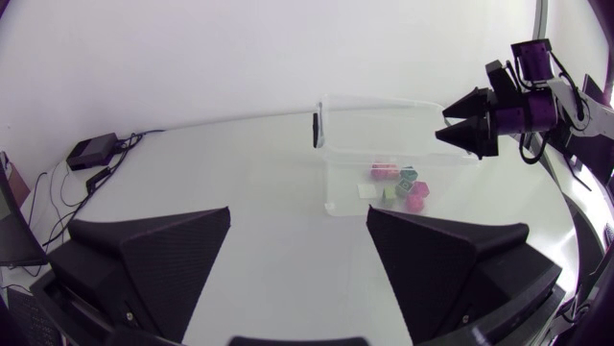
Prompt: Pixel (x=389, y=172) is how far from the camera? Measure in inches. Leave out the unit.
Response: 11.9

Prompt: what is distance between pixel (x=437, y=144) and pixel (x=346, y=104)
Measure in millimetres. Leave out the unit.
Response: 220

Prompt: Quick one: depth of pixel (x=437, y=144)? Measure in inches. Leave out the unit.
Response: 15.8

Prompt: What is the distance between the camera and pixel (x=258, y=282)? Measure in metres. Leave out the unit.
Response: 0.306

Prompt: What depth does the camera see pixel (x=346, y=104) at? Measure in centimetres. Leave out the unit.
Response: 41.6

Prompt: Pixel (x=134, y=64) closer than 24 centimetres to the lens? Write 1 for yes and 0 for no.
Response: 0

